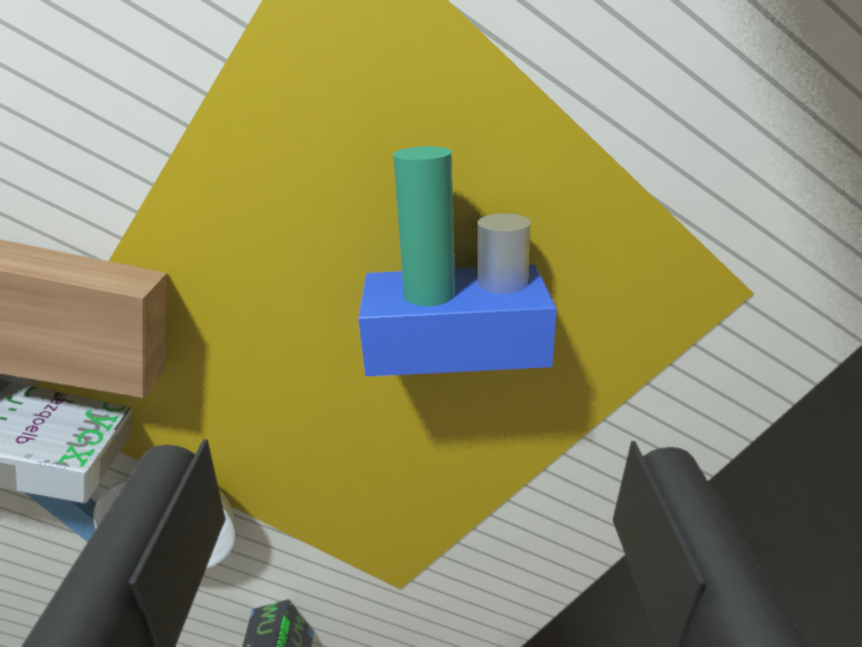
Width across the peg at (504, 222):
20 mm
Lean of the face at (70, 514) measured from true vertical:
90°
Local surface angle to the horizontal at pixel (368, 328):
0°
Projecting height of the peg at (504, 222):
25 mm
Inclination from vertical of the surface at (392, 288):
0°
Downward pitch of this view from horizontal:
61°
